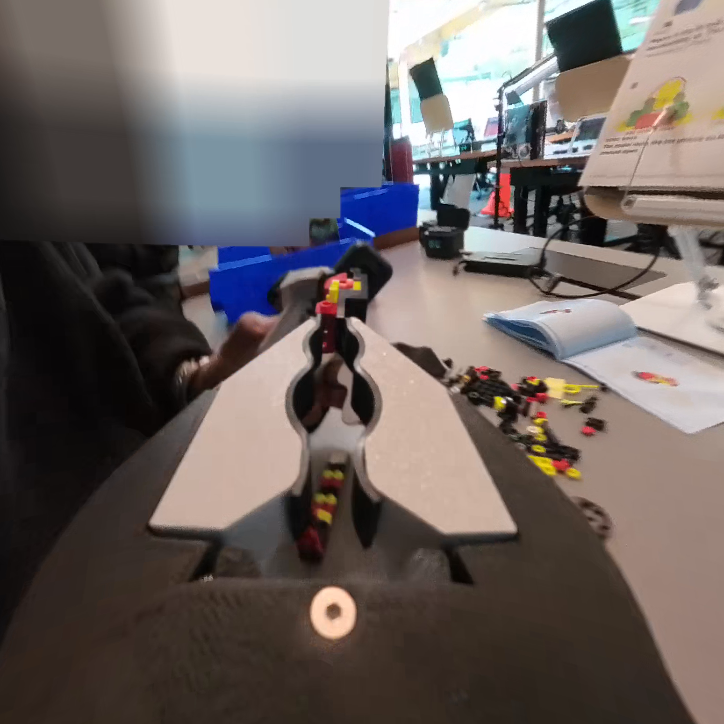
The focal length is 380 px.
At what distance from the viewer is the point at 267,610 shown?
5.0cm

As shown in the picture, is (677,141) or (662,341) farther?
(662,341)

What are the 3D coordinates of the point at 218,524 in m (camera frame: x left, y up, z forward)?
(0.025, -0.028, 0.063)

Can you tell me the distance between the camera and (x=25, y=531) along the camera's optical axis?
181mm

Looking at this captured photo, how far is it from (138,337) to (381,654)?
36.0 cm

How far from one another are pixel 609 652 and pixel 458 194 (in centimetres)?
388.3

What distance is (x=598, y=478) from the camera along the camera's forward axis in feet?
0.948

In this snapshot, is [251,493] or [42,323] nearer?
[251,493]

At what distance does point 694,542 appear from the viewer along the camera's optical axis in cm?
24.3

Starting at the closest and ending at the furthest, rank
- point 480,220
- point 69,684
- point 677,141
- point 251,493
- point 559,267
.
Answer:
point 69,684 < point 251,493 < point 677,141 < point 559,267 < point 480,220

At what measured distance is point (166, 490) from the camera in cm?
6.8

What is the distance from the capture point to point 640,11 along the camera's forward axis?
4528 mm

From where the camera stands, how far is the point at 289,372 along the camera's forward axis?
0.100 meters

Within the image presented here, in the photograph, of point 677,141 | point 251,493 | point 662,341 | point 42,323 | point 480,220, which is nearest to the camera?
point 251,493

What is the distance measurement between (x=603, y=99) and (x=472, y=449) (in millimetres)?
2299

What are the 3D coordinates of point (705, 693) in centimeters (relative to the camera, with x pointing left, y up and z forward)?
(-15.2, -14.8, 18.4)

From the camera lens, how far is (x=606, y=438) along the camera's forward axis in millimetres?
321

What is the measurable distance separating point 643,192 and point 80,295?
0.537m

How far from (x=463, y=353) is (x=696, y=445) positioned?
21.8 cm

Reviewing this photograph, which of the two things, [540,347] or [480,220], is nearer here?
[540,347]

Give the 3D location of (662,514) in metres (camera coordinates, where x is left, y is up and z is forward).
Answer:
(-0.191, -0.098, 0.260)

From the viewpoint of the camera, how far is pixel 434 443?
0.269 feet

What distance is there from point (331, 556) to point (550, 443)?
0.641 feet
